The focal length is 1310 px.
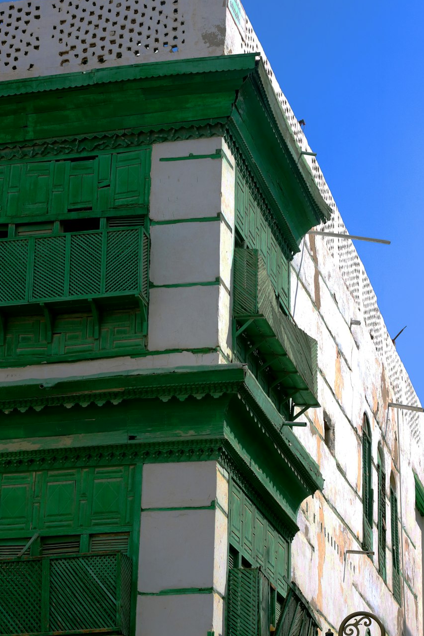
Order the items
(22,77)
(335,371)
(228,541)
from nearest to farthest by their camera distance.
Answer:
(228,541), (22,77), (335,371)

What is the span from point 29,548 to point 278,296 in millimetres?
6498

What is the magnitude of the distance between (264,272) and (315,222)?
3673mm

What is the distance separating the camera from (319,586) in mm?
23052

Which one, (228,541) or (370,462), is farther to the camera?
(370,462)

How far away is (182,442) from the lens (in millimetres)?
17397

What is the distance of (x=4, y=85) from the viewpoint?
1953 cm

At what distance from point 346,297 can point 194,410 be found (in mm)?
11592

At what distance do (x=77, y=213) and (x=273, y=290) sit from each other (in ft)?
10.9

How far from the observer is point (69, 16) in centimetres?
2089

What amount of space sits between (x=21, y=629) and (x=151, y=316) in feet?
15.1

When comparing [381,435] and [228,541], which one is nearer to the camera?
[228,541]

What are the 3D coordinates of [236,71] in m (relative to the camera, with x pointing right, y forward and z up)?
(0.35, 18.95, 3.56)

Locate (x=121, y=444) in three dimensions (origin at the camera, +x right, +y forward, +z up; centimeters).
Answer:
(-121, 1756, -170)

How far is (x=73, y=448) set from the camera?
58.1 feet

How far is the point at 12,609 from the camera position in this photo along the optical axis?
16619 mm

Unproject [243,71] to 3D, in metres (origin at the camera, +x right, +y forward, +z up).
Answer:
(0.46, 18.92, 3.56)

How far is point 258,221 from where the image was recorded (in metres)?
20.8

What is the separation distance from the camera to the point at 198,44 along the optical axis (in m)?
19.9

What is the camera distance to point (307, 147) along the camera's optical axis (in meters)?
24.7

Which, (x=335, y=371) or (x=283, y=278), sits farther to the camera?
(x=335, y=371)

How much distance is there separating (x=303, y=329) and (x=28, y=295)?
6.49 meters

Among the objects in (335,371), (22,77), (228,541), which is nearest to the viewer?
(228,541)
